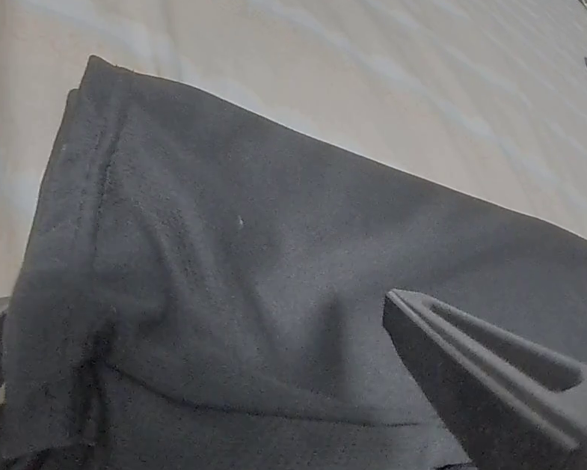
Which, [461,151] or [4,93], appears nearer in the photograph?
[4,93]

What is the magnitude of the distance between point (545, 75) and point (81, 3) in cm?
47.4

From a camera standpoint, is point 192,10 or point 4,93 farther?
point 192,10

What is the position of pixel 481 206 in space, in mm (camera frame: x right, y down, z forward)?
(100, -10, 205)

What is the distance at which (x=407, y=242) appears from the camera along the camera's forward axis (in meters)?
0.165

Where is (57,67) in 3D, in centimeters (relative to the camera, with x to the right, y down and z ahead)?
(-8.3, -5.6, 11.1)

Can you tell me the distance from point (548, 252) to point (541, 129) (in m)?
0.144

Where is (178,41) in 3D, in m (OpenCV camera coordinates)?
(-0.047, -0.080, 0.144)

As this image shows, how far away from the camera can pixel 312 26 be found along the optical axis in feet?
0.640

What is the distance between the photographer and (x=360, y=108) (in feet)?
0.621

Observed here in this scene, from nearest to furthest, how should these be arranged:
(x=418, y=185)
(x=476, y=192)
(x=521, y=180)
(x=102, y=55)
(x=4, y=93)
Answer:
(x=4, y=93) → (x=102, y=55) → (x=418, y=185) → (x=476, y=192) → (x=521, y=180)

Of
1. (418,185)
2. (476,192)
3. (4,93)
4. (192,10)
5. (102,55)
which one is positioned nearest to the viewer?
(4,93)

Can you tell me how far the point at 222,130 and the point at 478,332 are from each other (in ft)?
0.333

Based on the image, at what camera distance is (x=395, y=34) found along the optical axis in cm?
24.0

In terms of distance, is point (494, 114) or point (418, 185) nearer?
point (418, 185)

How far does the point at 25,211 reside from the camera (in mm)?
94

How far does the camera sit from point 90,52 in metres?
0.120

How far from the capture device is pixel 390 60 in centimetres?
22.4

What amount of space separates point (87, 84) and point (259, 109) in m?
0.071

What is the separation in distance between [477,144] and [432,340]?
7.36 inches

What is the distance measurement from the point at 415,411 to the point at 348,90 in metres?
0.143

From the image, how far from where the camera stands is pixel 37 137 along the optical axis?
10.2 centimetres

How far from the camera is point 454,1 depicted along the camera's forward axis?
334mm
